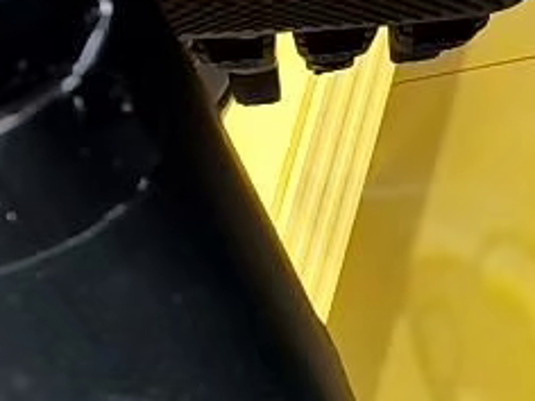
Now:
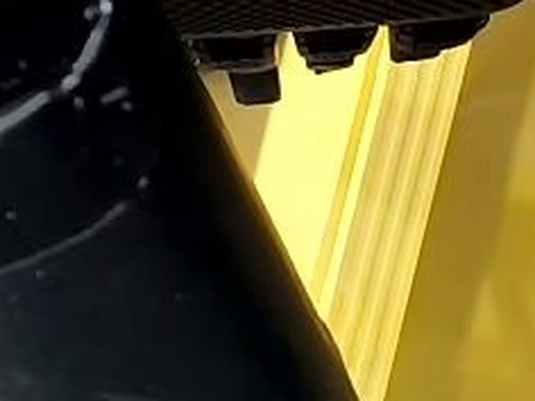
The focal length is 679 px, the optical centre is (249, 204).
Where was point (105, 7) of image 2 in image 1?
on the gripper
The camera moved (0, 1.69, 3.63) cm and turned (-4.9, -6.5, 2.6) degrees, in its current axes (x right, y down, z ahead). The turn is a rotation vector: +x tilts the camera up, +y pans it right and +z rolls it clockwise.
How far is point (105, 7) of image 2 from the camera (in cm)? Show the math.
Match in image 1: it moves with the camera, so can't triangulate
Depth ≈ 5.4 cm
